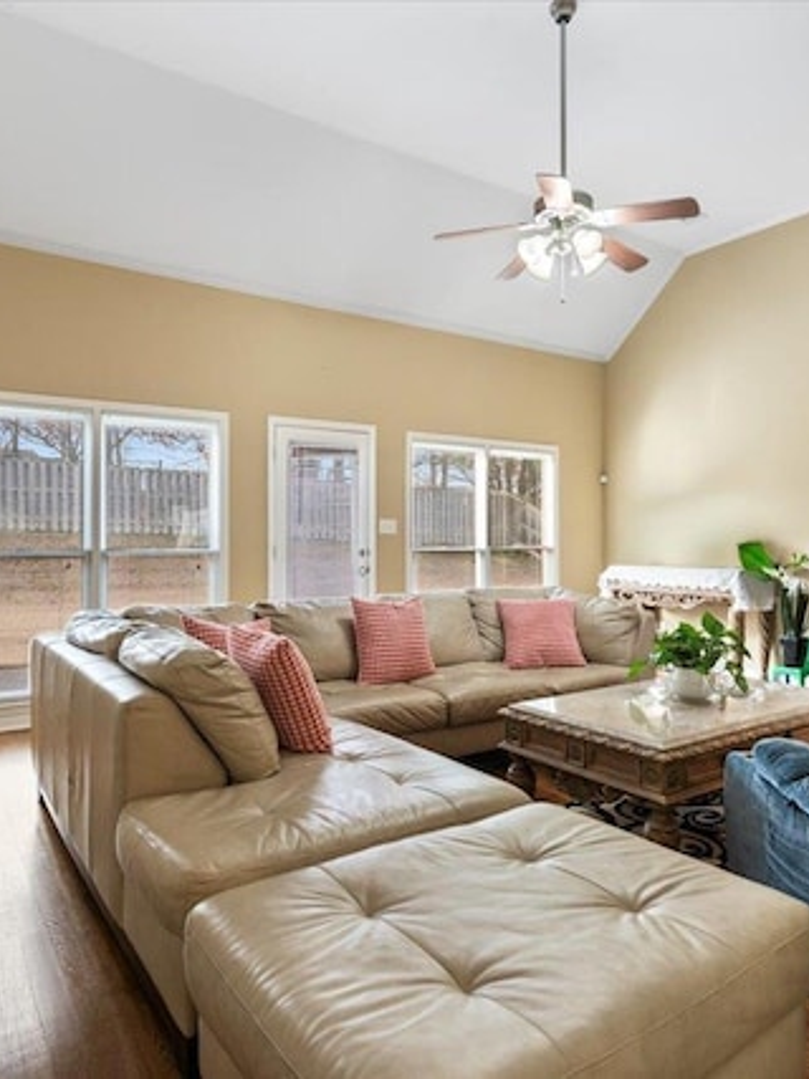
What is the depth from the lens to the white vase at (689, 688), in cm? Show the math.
Opposite edges: (666, 686), (714, 686)
Physical size parallel to the image plane ≈ 20.2 cm
Apparent size = 714 - 666 = 48 px
Focal length ≈ 760 px
Distance from the camera = focal length × physical size / apparent size = 760 × 20.2 / 48 = 319.8 cm
